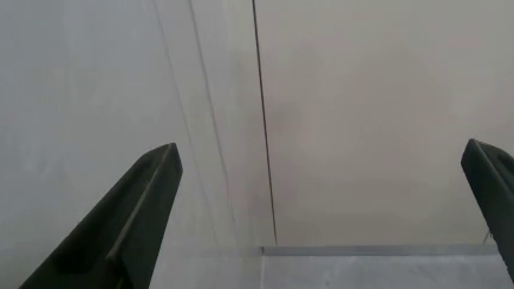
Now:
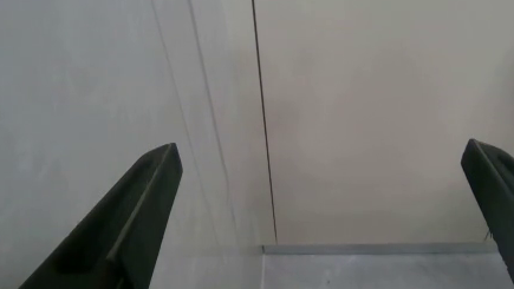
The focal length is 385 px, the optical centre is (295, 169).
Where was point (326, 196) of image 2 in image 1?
[326, 197]
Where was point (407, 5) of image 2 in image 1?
[407, 6]
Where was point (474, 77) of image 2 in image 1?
[473, 78]
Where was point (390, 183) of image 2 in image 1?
[390, 184]
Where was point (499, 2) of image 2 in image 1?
[498, 4]
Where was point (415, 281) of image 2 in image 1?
[414, 282]
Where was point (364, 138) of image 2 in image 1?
[364, 139]
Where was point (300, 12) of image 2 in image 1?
[301, 13]
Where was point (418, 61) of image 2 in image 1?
[418, 63]
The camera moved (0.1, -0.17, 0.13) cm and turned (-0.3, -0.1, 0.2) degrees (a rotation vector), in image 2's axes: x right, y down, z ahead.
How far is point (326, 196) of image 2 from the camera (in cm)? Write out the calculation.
Match in image 1: (326, 197)
Lens distortion: small
Without the rotation = (326, 197) rotated by (0.3, 0.1, -0.2) degrees = (327, 195)
Parallax in x = 327 − 326 = 1 px, too small to triangulate
Depth ≈ 59.8 cm
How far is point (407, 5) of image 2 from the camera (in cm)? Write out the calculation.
Match in image 1: (407, 6)
Lens distortion: small
Without the rotation = (407, 6) rotated by (0.3, 0.1, -0.2) degrees = (407, 3)
Parallax in y = 3 − 5 = -2 px, too small to triangulate
Depth ≈ 40.3 cm
